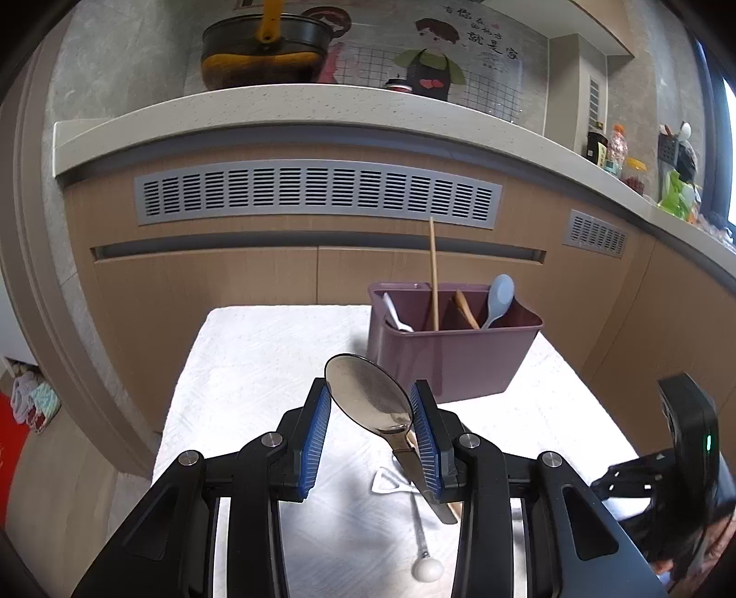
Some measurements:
Is the purple utensil caddy @ 453,350 at a shallower depth than pixel 524,216? (yes/no)
yes
Is the large metal spoon @ 368,396 at a shallower depth than pixel 558,382? (yes/no)
yes
Is pixel 529,158 at a shallower depth than pixel 131,376? (yes/no)
yes
Is pixel 366,71 at a shallower depth than pixel 336,332? (yes/no)
no
